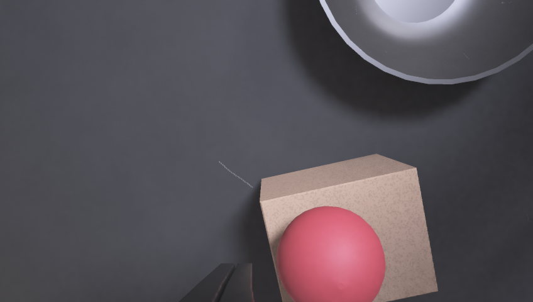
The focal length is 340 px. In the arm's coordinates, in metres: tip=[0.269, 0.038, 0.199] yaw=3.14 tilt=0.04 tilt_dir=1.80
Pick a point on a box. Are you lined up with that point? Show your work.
Box: pixel (371, 199)
Where the gripper would land: (251, 195)
Gap right in the image ~ 0.071 m
Gap up in the image ~ 0.015 m
Image right, in the arm's axes = (cos(yaw), sin(yaw)) = (cos(3.14), sin(3.14)) = (-1.000, 0.002)
Image up, in the arm's axes = (-sin(yaw), cos(yaw)) = (-0.002, -1.000)
Move = gap right * image right + gap up * image up = 0.071 * (-1.000, 0.002) + 0.015 * (-0.002, -1.000) = (-0.071, -0.015) m
Target = tip + move = (0.269, 0.038) + (-0.071, -0.015) = (0.198, 0.023) m
Distance to move = sqrt((-0.071)**2 + (-0.015)**2) = 0.073 m
Lined up (within 0.02 m)? 0.073 >= 0.02, so no
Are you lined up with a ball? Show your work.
Ball: pixel (330, 257)
Where the gripper would land: (251, 195)
Gap right in the image ~ 0.039 m
Gap up in the image ~ 0.002 m
Image right, in the arm's axes = (cos(yaw), sin(yaw)) = (cos(3.14), sin(3.14)) = (-1.000, 0.002)
Image up, in the arm's axes = (-sin(yaw), cos(yaw)) = (-0.002, -1.000)
Move = gap right * image right + gap up * image up = 0.039 * (-1.000, 0.002) + 0.002 * (-0.002, -1.000) = (-0.039, -0.002) m
Target = tip + move = (0.269, 0.038) + (-0.039, -0.002) = (0.230, 0.036) m
Distance to move = sqrt((-0.039)**2 + (-0.002)**2) = 0.039 m
Lined up (within 0.02 m)? 0.039 >= 0.02, so no
